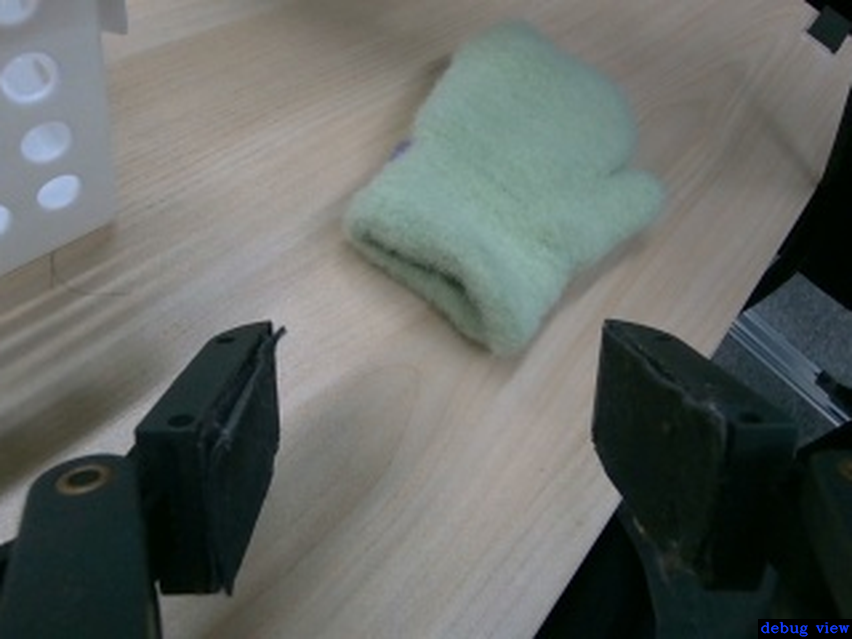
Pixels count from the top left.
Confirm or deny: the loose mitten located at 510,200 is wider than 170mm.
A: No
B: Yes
A: No
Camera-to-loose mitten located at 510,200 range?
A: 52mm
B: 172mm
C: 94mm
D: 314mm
B: 172mm
